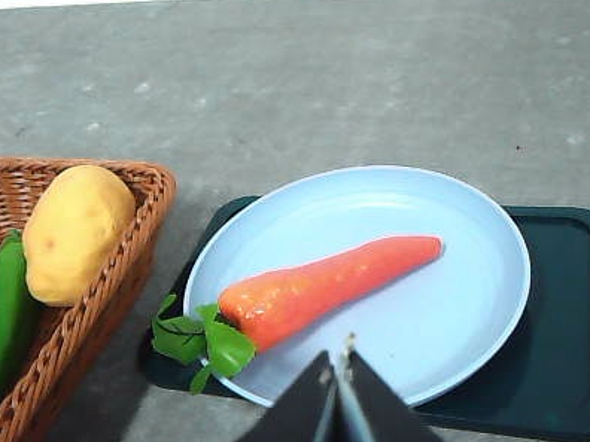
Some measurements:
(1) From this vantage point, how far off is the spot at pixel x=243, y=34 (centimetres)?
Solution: 71.9 cm
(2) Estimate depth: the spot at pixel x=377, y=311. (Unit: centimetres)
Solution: 38.2 cm
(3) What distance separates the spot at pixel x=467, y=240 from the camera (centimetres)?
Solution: 40.3 cm
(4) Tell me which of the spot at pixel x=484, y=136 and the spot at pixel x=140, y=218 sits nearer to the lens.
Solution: the spot at pixel x=140, y=218
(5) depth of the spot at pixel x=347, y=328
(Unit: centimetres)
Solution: 37.7 cm
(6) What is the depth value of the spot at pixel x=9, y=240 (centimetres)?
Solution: 44.3 cm
